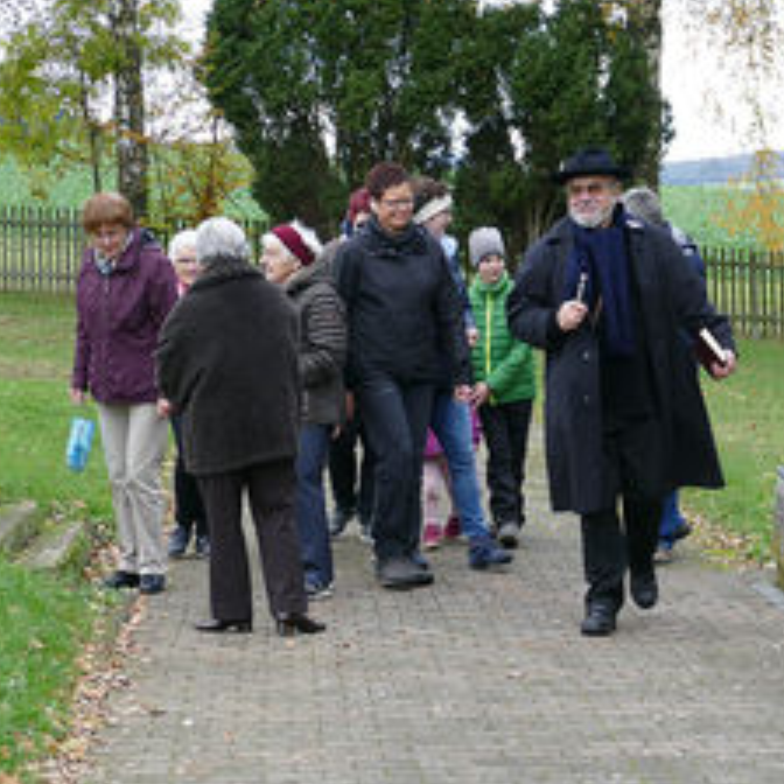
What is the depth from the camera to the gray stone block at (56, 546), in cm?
1037.9
